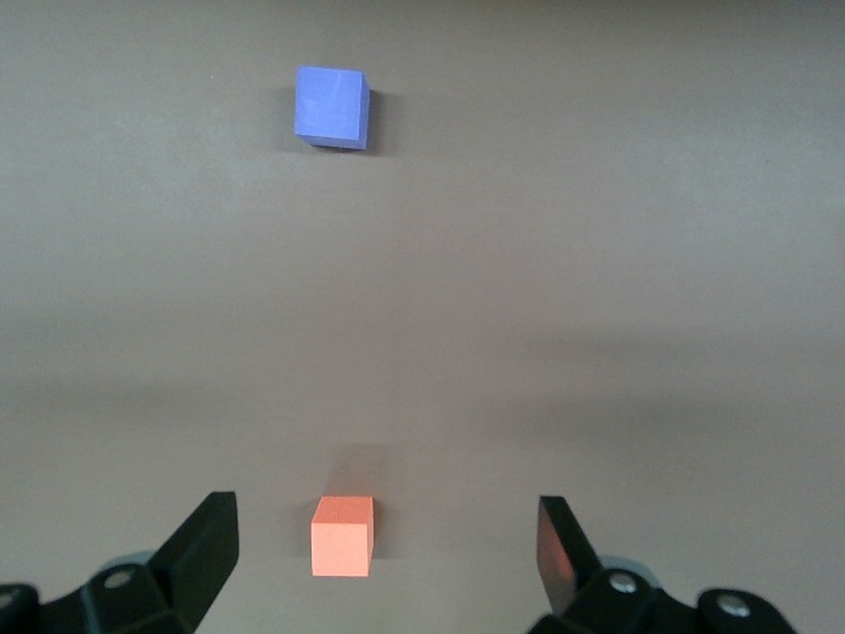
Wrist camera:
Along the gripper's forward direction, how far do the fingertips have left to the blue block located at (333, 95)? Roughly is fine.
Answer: 33 centimeters.
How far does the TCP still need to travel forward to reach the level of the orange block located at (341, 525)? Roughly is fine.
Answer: 36 centimeters.
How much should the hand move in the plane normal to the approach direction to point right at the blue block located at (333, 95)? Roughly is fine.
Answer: 7 centimeters left, then 23 centimeters up.
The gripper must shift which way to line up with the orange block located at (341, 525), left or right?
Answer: Left.
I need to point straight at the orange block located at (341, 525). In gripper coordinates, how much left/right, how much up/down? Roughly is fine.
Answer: 8 centimeters left, then 20 centimeters down.
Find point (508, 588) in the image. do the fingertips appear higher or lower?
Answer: Higher.
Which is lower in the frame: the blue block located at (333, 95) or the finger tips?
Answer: The finger tips.
